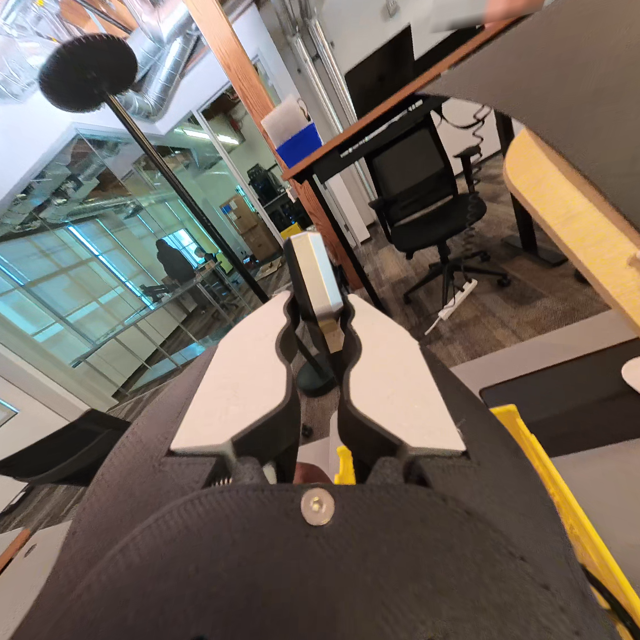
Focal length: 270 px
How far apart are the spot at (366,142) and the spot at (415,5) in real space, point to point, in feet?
~11.2 feet
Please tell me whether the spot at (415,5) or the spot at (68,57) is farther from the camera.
the spot at (415,5)
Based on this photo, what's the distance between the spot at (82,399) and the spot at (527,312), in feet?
~17.5 feet
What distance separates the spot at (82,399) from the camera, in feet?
~12.9 feet
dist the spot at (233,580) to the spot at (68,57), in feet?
~5.4 feet
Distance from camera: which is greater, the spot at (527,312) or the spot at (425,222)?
the spot at (425,222)
